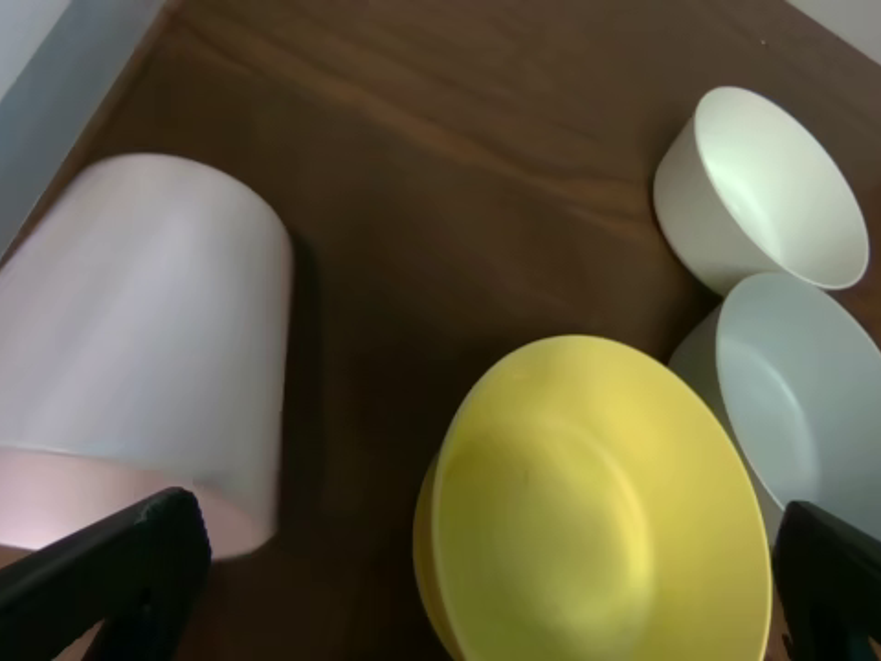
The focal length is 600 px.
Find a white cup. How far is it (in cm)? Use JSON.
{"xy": [753, 195], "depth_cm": 35.1}
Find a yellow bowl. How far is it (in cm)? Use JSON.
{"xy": [590, 542], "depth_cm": 21.5}
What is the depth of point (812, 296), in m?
0.27
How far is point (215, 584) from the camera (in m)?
0.16
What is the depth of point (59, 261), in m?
0.14
